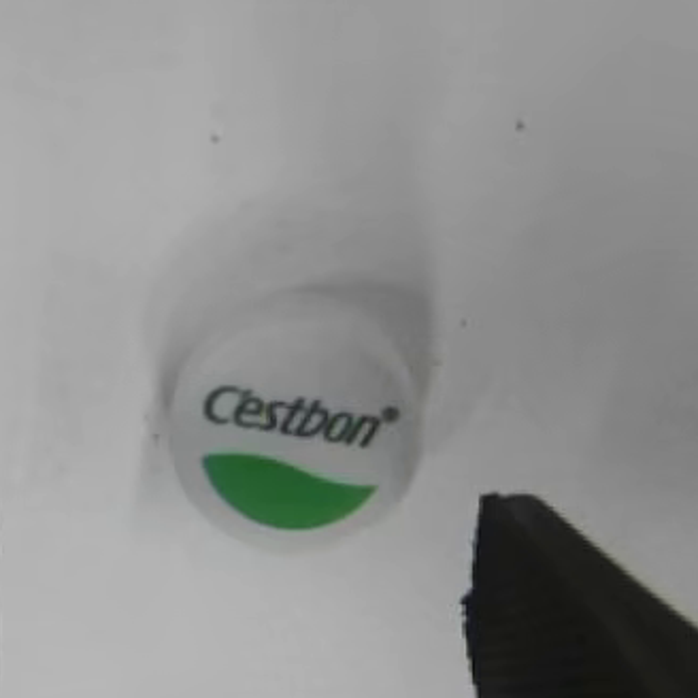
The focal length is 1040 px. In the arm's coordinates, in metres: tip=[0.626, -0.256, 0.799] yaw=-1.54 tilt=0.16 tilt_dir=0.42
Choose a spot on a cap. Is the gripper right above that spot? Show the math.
Cap: at (290, 433)
Where the gripper would land: (242, 532)
Offset right in the picture ≈ 0.006 m
Offset up in the picture ≈ 0.018 m
Picture right, in the arm's axes = (cos(yaw), sin(yaw)) = (cos(-1.54), sin(-1.54)) = (0.031, -1.000)
Picture up, in the arm's axes = (-sin(yaw), cos(yaw)) = (1.000, 0.031)
Move = offset right * picture right + offset up * picture up = 0.006 * (0.031, -1.000) + 0.018 * (1.000, 0.031) = (0.018, -0.005) m
Target = tip + move = (0.626, -0.256) + (0.018, -0.005) = (0.644, -0.261) m
Distance to move = sqrt(0.018^2 + (-0.005)^2) = 0.019 m
Lined up (within 0.02 m)? 0.019 < 0.02, so yes
